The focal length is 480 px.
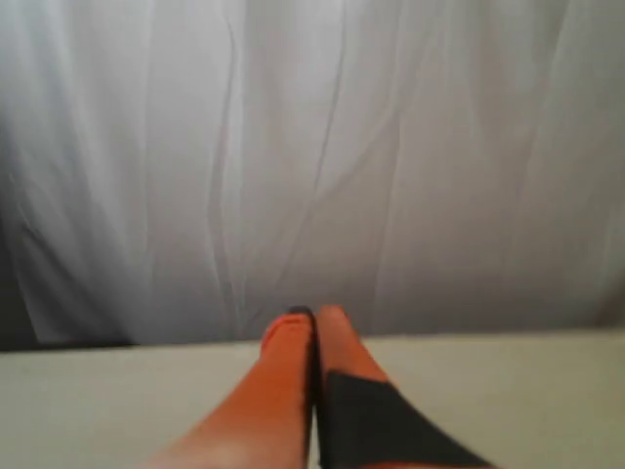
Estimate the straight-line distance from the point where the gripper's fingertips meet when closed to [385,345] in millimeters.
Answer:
689

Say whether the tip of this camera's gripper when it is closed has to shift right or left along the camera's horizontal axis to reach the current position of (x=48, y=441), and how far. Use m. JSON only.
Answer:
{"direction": "left", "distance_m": 0.280}

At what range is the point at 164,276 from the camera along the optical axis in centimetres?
82.6

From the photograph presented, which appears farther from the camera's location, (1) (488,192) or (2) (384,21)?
(1) (488,192)

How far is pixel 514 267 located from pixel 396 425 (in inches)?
37.71

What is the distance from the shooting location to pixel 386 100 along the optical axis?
0.783 m

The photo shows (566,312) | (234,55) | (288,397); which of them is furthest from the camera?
(566,312)

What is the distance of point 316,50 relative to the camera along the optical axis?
734 mm

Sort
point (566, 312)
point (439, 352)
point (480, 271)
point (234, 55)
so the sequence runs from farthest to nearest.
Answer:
point (566, 312)
point (480, 271)
point (439, 352)
point (234, 55)

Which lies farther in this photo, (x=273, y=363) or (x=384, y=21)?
(x=384, y=21)

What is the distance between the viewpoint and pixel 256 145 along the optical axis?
2.537ft

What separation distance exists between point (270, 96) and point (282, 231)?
0.230m

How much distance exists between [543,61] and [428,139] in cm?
22.4

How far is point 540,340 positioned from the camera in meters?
0.851

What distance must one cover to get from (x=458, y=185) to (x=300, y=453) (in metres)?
0.847

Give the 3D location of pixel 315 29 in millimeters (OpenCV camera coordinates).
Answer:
(8, -273, 722)

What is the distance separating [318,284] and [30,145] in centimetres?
51.8

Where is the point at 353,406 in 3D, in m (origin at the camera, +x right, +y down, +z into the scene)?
(0.006, 0.030, 0.074)

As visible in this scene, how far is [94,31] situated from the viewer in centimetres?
67.7

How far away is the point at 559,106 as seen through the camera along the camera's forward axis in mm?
839

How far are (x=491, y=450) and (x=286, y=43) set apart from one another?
606 mm

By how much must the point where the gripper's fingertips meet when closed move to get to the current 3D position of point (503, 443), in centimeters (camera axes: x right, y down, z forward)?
(22.9, 24.4, 46.3)

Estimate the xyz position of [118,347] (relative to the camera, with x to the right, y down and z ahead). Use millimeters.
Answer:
(-358, 251, 903)

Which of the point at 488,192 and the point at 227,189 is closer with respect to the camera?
the point at 227,189

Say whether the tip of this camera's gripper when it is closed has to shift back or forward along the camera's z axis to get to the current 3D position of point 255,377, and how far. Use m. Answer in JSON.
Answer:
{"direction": "back", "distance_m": 0.037}

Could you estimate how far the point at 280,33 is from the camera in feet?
2.347

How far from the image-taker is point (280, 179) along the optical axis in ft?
2.626
